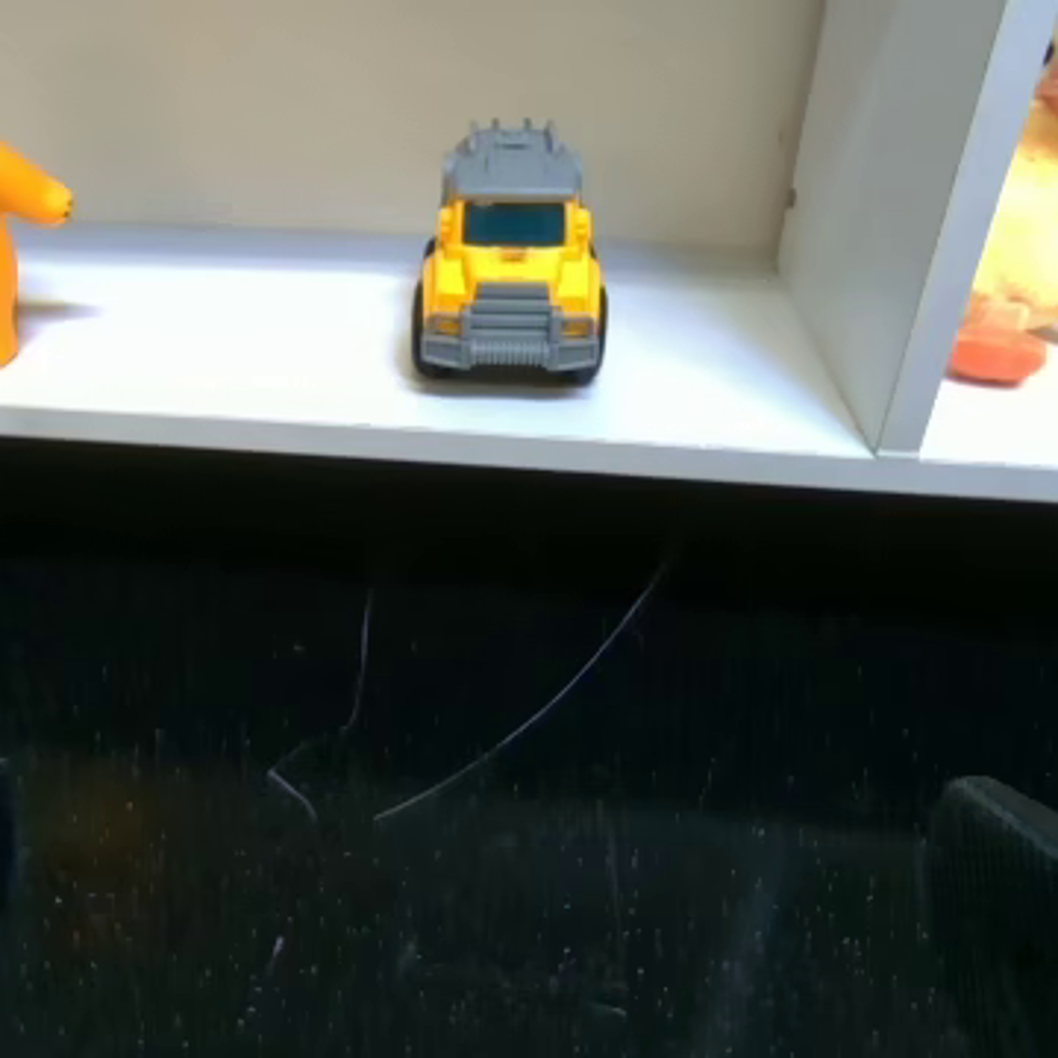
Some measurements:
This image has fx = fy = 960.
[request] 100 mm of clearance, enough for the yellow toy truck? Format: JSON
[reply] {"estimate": true}
